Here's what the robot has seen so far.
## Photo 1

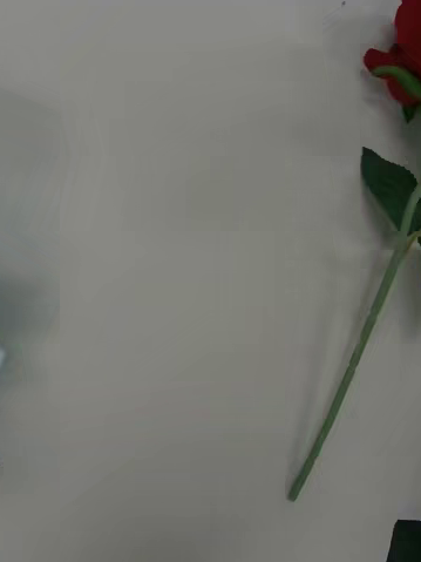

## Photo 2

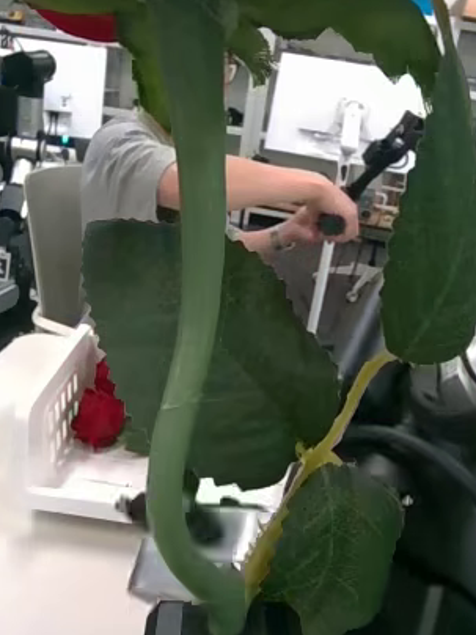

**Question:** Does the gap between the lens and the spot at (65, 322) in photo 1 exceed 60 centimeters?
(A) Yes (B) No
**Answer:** B

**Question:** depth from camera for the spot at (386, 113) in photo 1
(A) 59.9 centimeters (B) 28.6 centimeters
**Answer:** B

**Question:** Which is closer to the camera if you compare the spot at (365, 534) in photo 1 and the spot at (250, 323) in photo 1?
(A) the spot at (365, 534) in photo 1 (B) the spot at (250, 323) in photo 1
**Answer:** B

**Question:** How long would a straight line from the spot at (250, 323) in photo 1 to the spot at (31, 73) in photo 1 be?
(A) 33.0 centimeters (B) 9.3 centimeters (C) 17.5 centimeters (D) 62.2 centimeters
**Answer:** C

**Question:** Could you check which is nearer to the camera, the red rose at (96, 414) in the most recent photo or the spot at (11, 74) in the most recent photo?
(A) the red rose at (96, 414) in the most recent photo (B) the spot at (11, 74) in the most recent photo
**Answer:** A

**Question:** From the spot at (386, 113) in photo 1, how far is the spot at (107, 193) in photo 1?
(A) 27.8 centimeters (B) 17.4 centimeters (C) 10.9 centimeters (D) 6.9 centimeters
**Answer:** B

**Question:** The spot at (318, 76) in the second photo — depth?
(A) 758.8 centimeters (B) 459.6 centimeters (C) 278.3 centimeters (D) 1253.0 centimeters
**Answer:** C

